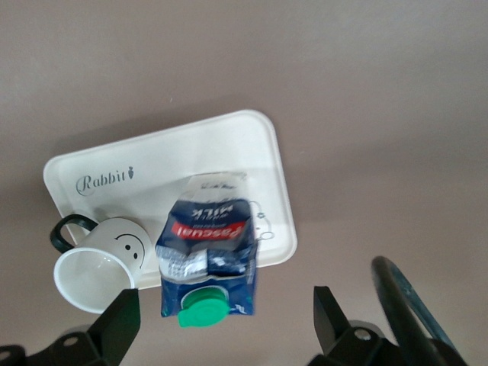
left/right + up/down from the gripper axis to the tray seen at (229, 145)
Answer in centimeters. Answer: Aligning the claw with the tray seen at (229, 145) in the end effector's frame takes 0.8 centimeters to the left and 8.4 centimeters up.
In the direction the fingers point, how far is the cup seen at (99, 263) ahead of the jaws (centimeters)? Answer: I'd say 22.1 centimeters.
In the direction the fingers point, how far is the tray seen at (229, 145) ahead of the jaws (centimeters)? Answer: I'd say 21.3 centimeters.
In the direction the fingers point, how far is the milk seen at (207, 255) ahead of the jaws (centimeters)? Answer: I'd say 5.5 centimeters.
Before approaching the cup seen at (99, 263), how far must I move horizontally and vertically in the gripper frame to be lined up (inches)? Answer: In the gripper's own frame, pointing the fingers straight at the cup seen at (99, 263) calls for a shift of 7.2 inches to the left and 2.8 inches down.
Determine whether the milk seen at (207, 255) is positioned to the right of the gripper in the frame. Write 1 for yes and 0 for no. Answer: 0
